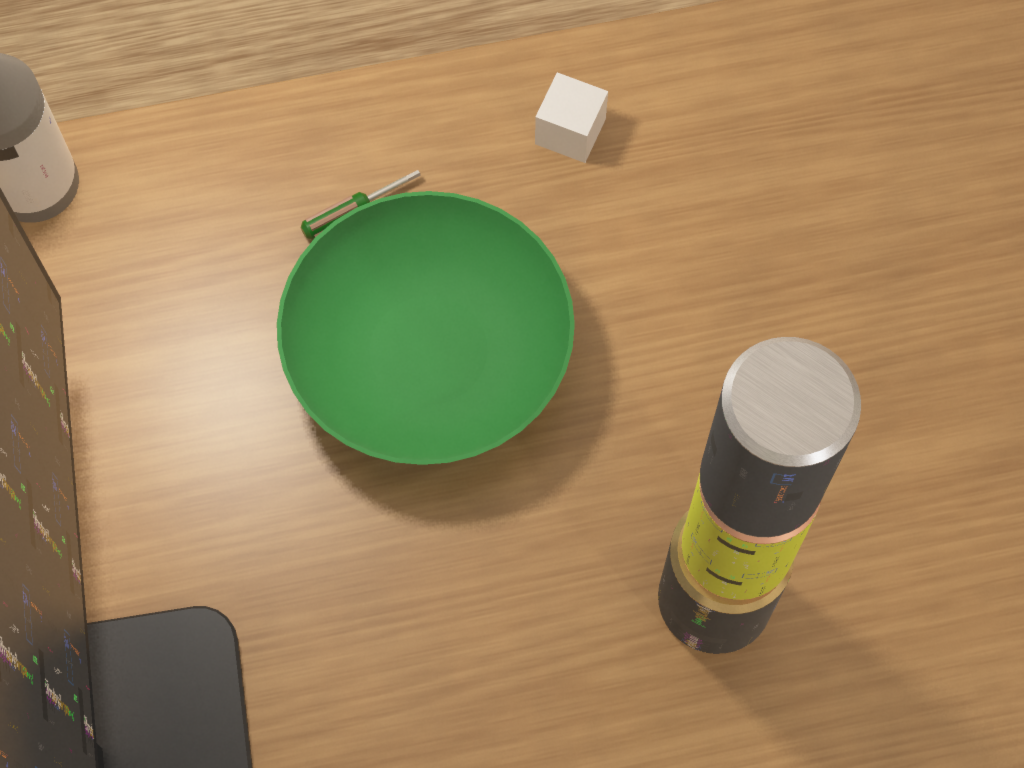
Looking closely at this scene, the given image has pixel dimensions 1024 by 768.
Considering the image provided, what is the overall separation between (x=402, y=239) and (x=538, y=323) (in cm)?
11.2

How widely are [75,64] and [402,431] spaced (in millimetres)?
1309

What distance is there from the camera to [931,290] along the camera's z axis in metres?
1.284

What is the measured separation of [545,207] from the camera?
1.308 metres

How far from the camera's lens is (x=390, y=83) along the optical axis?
4.415 ft

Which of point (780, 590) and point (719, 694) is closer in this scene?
point (780, 590)

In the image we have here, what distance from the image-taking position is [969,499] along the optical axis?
1228mm

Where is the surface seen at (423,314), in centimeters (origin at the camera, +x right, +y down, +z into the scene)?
(-6.1, -4.8, 127.3)

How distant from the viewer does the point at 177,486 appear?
123.2cm

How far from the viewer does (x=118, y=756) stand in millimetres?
1156

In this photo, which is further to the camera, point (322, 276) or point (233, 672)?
point (322, 276)

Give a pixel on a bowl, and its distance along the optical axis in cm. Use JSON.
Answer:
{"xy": [425, 327], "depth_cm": 127.0}

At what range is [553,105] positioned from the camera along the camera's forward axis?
1294 mm

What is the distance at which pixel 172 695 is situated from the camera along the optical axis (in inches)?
46.06

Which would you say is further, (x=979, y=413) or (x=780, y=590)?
(x=979, y=413)

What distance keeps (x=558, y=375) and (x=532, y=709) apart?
21.6cm

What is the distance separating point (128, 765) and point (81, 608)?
116 mm

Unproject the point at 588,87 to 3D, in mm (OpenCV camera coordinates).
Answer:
(54, -208, 1299)

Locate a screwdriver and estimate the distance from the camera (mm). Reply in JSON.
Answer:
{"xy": [346, 206], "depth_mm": 1291}
